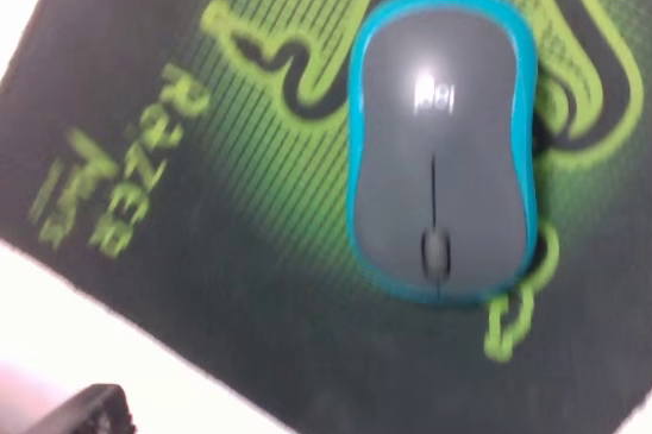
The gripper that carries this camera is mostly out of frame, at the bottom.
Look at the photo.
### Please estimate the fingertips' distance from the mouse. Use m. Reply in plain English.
About 0.107 m from the mouse.

